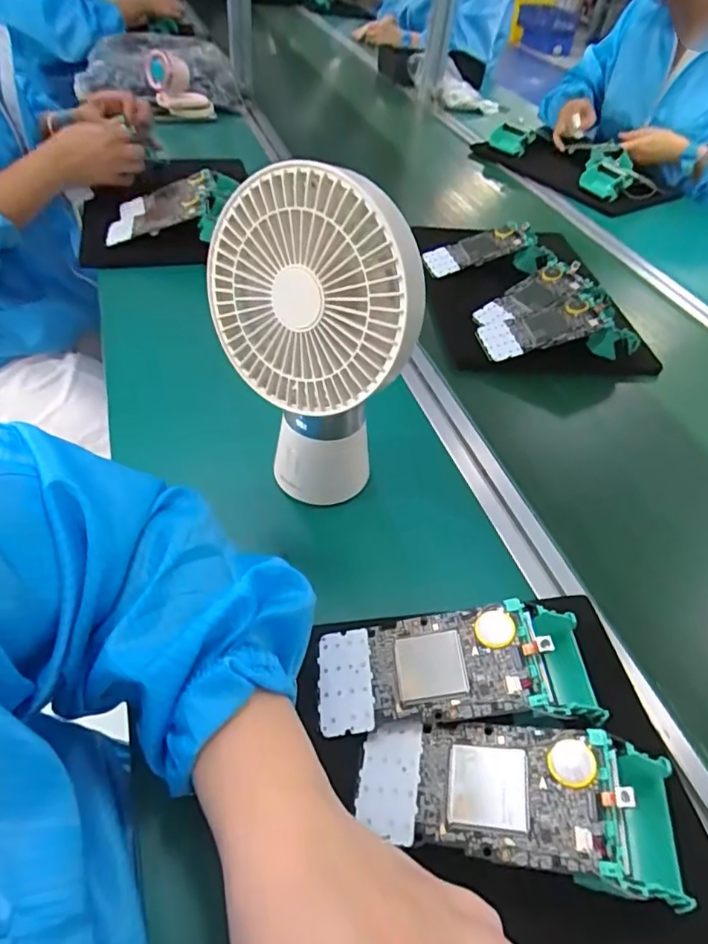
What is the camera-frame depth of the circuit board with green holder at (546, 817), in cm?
31.1
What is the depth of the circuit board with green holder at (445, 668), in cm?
35.0
